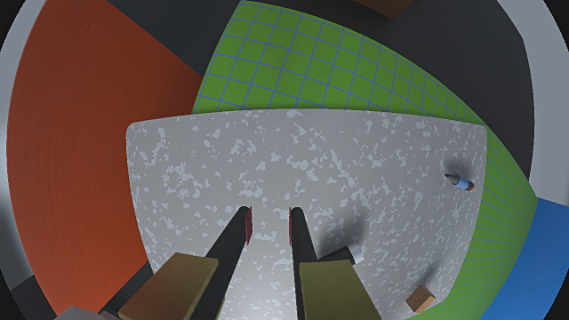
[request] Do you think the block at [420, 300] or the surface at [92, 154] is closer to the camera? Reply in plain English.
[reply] In this photo, of the block at [420, 300] and the surface at [92, 154], the one closer to the camera is the block at [420, 300].
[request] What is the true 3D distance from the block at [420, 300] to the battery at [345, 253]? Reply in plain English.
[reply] The straight-line distance between the block at [420, 300] and the battery at [345, 253] is 0.215 m.
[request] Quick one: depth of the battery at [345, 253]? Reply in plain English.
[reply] From the lens, the battery at [345, 253] is about 0.187 m away.
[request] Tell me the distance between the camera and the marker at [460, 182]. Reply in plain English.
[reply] Seen from the camera, the marker at [460, 182] lies at a depth of 0.190 m.
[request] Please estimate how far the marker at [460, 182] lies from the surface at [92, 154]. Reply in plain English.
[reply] The surface at [92, 154] lies at a distance from the marker at [460, 182] of about 0.697 m.
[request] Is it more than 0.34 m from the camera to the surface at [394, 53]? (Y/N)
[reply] N
